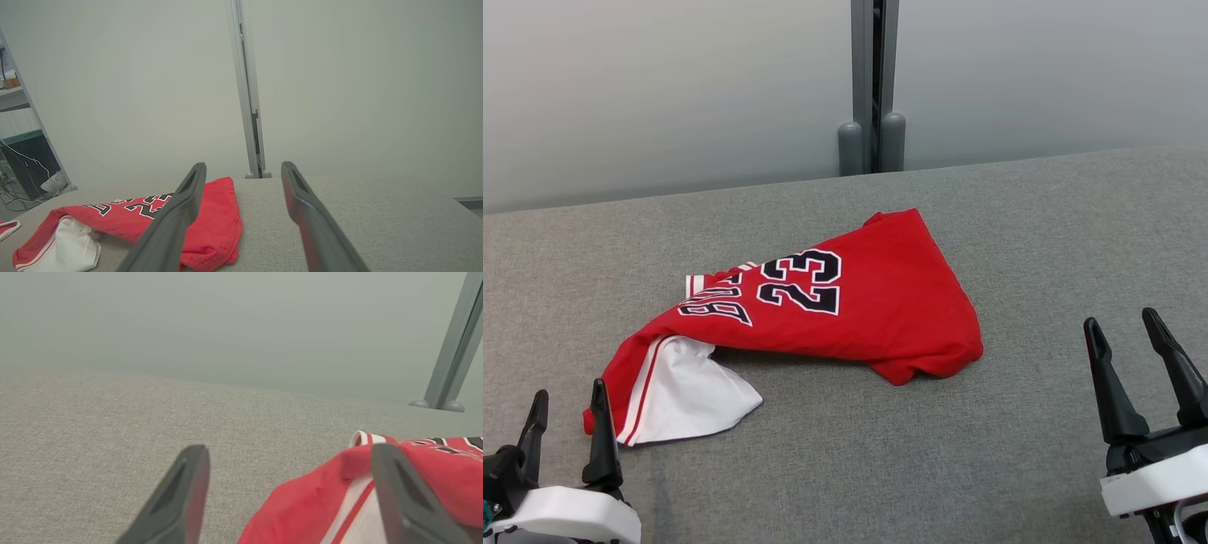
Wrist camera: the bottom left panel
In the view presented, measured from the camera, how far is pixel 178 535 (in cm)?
8.1

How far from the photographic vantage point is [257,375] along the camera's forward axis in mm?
711

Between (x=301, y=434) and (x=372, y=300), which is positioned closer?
(x=301, y=434)

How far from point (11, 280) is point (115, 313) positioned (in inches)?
6.22

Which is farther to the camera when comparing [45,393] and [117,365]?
[117,365]

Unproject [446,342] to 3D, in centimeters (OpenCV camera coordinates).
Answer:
(34.8, -11.2, 66.1)

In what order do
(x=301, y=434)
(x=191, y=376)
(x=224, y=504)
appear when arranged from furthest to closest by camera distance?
(x=191, y=376) → (x=301, y=434) → (x=224, y=504)

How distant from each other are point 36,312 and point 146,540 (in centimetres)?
70.9

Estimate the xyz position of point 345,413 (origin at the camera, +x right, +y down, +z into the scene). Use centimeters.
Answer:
(9.9, 0.5, 38.2)

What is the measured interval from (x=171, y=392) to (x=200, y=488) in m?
0.309

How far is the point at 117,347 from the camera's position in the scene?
2.330 feet

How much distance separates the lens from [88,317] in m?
0.692

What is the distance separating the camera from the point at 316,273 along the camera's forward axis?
0.629 metres

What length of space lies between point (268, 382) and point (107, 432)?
1.393 feet

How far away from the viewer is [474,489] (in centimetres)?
17.7

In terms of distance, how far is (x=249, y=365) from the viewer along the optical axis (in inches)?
27.74

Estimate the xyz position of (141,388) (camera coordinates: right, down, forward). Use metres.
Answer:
(-0.093, -0.018, 0.404)

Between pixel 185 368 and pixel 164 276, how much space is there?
0.149 meters

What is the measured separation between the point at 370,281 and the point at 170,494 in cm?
61.9

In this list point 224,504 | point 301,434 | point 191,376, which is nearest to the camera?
point 224,504

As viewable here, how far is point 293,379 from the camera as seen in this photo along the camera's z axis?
2.324 feet

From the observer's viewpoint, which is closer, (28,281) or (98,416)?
(98,416)

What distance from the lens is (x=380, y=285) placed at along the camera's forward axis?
62.8 cm
